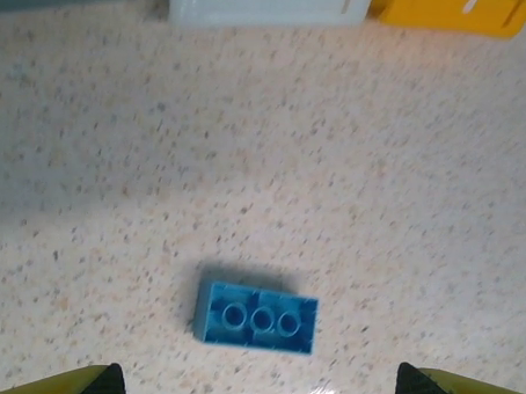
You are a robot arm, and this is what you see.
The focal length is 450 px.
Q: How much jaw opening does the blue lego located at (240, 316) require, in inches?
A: 1.2
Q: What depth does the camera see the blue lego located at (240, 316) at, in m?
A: 0.238
